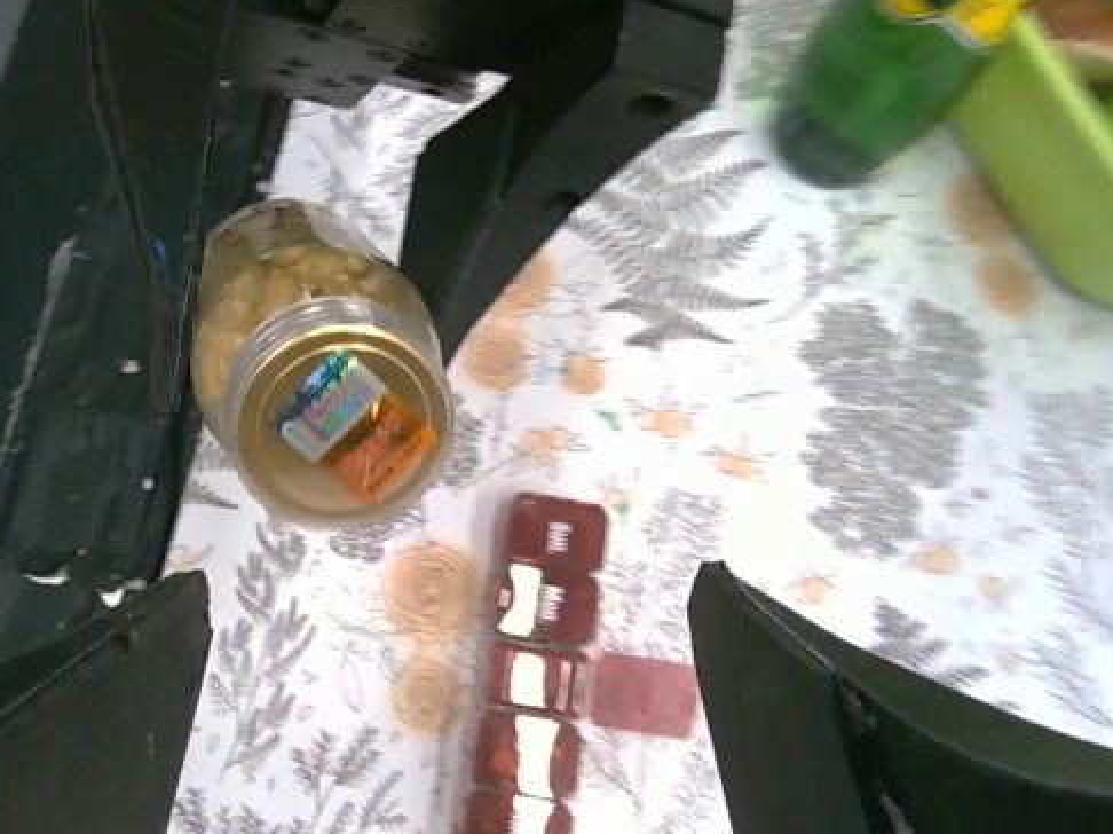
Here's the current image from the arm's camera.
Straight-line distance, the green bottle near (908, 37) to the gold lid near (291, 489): 0.317 m.
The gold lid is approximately 0.037 m in width.
